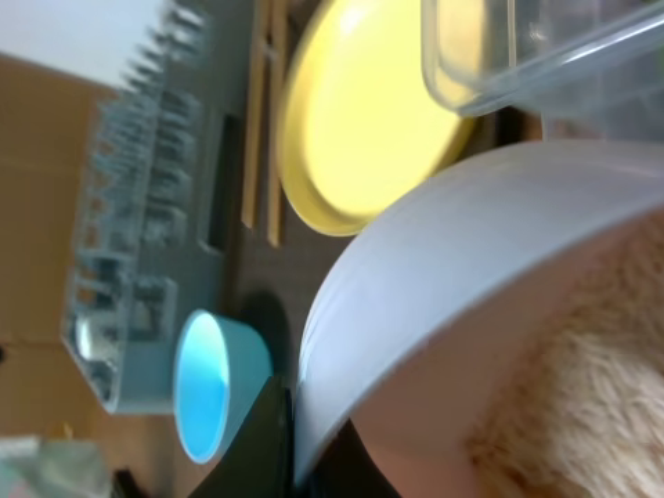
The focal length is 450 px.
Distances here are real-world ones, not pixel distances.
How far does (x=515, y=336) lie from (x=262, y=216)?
12.05 inches

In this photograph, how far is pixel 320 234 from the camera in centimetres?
33.5

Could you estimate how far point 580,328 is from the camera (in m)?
0.136

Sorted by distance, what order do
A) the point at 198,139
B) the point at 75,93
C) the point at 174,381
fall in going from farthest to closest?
the point at 75,93
the point at 198,139
the point at 174,381

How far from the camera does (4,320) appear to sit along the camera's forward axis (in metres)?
0.880

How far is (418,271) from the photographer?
76 mm

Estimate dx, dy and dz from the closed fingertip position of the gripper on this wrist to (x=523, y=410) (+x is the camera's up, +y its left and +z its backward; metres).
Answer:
(-0.016, -0.068, -0.051)

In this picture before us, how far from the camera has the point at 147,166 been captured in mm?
424

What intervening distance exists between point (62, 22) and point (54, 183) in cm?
34.3

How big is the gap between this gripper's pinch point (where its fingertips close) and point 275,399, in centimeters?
1.5

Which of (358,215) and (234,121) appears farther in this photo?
(234,121)

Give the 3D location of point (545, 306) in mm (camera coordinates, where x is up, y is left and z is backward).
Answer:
(-16, -60, -132)

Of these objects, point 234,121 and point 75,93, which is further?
point 75,93

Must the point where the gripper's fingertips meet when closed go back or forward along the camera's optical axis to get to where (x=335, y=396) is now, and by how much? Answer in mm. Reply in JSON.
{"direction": "back", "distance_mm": 24}

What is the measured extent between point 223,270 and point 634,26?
1.354 ft

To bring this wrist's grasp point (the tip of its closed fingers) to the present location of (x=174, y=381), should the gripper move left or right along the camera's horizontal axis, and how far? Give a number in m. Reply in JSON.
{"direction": "left", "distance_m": 0.141}

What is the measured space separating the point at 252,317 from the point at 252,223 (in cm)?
9.0

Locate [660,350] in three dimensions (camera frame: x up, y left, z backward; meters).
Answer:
(-0.028, -0.090, -0.131)

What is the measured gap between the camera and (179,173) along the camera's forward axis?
0.441 meters

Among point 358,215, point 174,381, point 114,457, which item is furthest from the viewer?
point 114,457

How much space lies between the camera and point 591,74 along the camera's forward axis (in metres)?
0.098

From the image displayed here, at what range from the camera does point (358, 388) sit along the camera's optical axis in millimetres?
67

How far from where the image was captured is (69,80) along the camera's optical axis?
95.4cm

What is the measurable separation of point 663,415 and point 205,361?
0.361 meters

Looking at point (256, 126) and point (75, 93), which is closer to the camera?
point (256, 126)

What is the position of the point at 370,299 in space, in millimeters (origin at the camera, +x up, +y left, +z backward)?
(-9, -7, -81)

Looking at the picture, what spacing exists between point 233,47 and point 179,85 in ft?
0.250
